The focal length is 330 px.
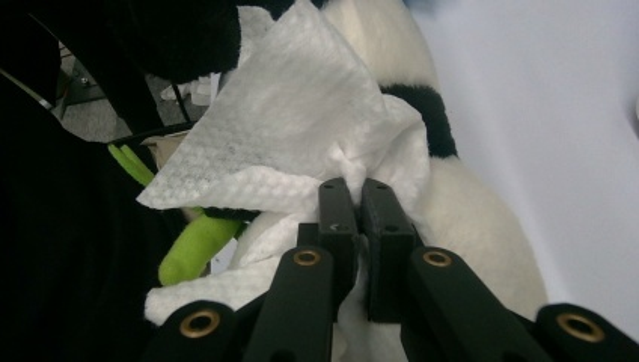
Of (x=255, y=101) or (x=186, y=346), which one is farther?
(x=255, y=101)

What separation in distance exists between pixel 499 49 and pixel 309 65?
0.800 feet

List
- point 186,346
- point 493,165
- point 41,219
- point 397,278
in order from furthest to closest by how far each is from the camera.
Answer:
point 41,219 → point 493,165 → point 397,278 → point 186,346

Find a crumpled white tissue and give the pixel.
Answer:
(287, 128)

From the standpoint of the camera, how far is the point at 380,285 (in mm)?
78

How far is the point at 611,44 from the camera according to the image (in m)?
0.27

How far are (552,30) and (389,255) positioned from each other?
0.31m

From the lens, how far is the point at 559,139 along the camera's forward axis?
0.23 meters

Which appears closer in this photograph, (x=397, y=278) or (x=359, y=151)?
(x=397, y=278)

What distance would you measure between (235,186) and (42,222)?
0.25 metres

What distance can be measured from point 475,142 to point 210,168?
0.20 metres

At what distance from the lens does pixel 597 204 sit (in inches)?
8.33

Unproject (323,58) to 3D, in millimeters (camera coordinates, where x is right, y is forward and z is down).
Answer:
(1, 105, -39)

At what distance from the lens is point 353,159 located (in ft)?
0.39

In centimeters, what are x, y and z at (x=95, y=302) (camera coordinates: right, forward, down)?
(-19.0, 27.6, 10.3)

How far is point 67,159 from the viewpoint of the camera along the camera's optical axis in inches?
12.40

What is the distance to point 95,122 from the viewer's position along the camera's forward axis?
1.17m

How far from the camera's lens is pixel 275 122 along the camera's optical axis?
0.12 metres
